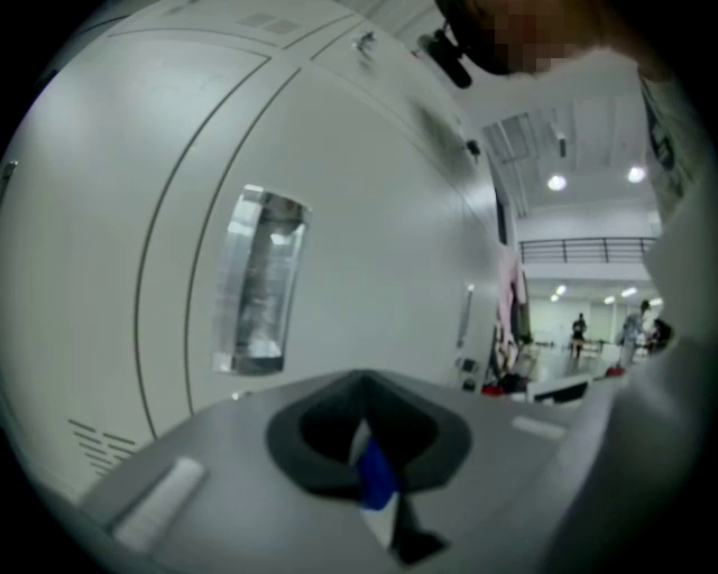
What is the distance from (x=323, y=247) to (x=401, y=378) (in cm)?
9.6

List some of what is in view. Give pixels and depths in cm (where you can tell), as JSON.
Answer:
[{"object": "locker door", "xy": [369, 259], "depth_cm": 13.3}, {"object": "clear label holder", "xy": [259, 280]}]

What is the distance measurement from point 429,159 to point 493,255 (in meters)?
0.325

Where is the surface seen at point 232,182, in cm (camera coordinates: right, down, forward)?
(-7.3, -6.0, 7.4)

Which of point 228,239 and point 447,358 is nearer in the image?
point 228,239

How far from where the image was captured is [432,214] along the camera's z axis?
0.187 metres

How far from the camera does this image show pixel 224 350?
76 mm

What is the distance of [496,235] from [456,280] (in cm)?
34.6

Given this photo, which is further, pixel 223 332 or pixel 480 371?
pixel 480 371

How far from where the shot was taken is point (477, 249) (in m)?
0.287

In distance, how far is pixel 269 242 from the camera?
0.090 m

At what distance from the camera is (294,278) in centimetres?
10.0

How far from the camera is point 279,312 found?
0.095 meters

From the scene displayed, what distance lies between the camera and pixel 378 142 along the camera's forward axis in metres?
0.136

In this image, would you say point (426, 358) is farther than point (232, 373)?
Yes

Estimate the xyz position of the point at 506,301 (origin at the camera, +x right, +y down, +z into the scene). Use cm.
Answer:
(92.1, 9.0, 86.9)

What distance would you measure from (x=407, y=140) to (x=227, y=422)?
27.4 cm

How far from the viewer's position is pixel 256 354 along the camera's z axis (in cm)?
8.6
